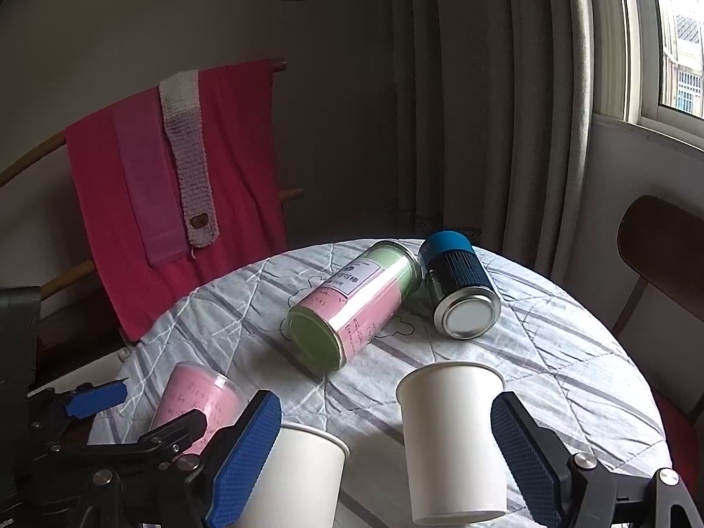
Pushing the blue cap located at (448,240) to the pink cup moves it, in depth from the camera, closer
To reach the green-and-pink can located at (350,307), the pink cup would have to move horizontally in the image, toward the right.
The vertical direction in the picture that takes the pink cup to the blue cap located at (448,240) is up.
